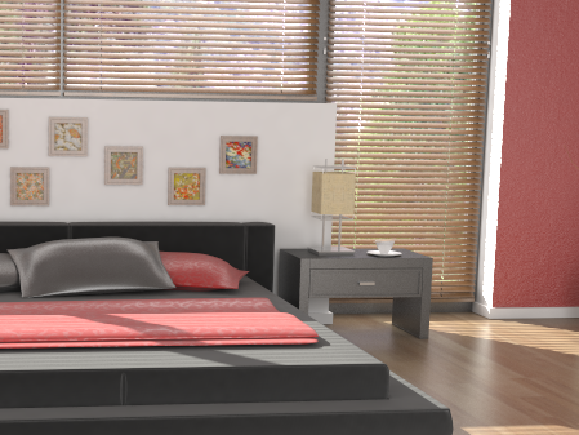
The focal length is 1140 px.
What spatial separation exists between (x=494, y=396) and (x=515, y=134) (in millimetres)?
2189

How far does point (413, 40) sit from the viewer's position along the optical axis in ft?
21.9

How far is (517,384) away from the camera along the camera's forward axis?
16.8 ft

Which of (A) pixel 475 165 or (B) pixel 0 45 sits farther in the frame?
(A) pixel 475 165

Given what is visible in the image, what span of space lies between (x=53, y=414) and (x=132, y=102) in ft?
8.74

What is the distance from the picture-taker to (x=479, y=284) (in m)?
6.88

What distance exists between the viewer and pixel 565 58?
6.68m

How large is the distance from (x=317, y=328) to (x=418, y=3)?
2685mm

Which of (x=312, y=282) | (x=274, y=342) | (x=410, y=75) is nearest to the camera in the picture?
(x=274, y=342)

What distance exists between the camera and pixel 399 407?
12.8 feet

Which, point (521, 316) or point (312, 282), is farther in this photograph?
point (521, 316)

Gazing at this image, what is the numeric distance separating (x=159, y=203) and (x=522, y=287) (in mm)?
2191

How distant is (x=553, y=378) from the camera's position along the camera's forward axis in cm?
525

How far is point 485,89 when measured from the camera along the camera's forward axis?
6.76 meters

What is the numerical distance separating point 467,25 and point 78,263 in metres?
2.81

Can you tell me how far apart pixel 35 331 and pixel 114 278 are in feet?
3.72

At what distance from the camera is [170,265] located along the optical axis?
5423 millimetres

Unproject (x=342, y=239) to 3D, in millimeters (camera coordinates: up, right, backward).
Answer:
(-128, 297, -6640)

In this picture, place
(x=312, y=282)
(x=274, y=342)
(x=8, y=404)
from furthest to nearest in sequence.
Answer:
(x=312, y=282) → (x=274, y=342) → (x=8, y=404)

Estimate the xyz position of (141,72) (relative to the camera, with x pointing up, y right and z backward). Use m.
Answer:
(0.79, -0.81, -6.28)

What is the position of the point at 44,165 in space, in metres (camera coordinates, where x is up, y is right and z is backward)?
(0.27, -1.27, -5.85)

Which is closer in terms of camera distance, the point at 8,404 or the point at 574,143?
the point at 8,404

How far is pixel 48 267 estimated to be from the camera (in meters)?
5.12
